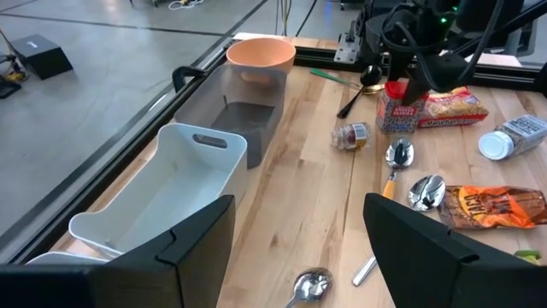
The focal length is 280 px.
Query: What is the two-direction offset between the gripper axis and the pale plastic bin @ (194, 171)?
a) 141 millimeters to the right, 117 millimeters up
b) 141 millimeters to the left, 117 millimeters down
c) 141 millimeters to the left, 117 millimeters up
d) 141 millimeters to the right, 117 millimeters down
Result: b
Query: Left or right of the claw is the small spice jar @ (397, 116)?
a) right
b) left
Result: a
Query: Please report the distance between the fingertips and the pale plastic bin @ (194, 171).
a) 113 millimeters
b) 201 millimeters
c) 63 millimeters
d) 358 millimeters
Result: d
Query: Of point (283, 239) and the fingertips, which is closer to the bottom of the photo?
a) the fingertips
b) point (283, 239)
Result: b
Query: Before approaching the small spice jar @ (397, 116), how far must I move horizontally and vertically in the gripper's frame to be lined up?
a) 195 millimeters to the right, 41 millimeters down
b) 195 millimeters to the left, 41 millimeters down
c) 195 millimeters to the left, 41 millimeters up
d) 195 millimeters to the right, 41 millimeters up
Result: a
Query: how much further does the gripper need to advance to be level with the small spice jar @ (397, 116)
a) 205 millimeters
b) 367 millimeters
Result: b
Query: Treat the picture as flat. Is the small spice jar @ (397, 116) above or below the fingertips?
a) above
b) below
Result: a
